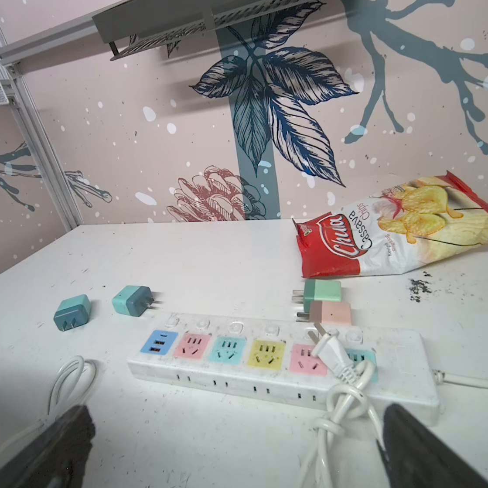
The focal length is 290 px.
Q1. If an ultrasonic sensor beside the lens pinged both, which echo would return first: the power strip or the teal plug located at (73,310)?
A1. the power strip

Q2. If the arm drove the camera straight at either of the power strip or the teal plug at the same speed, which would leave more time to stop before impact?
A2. the teal plug

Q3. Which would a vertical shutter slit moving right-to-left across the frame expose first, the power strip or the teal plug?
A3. the power strip

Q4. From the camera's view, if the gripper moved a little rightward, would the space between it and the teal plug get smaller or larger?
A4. larger

